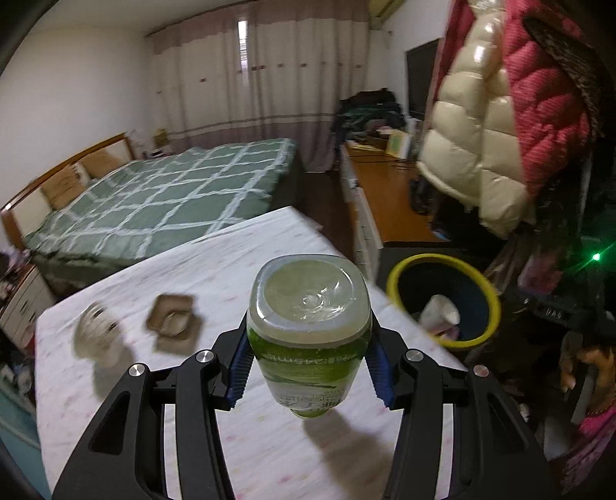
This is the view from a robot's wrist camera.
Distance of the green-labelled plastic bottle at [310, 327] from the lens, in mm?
82 mm
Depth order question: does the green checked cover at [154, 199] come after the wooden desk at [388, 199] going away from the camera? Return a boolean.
True
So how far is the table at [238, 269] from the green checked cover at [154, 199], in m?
1.185 m
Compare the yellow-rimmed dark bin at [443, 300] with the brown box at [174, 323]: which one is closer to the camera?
The brown box
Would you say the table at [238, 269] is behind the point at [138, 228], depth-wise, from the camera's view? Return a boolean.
False
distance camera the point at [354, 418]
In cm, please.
19.5 cm
